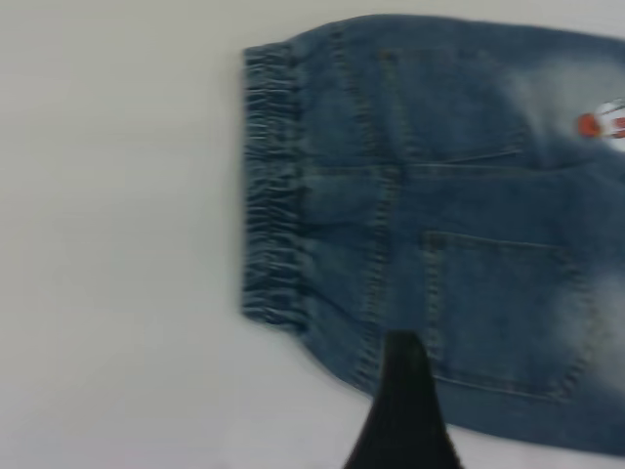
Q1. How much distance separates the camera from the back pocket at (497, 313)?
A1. 18.1 in.

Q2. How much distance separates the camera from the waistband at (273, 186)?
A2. 18.3 in.

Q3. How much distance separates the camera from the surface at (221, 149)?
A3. 19.1 in.

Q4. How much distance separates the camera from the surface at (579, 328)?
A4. 18.2 in.

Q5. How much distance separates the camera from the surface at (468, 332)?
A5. 17.7 in.

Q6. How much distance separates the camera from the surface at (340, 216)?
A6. 18.4 in.

